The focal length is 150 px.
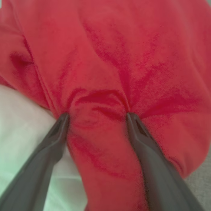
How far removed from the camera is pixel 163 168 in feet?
0.222

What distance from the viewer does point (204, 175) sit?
0.099m

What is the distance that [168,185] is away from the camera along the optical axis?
0.062 m

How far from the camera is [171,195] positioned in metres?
0.058

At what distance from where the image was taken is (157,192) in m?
0.062

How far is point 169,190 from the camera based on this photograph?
0.196ft
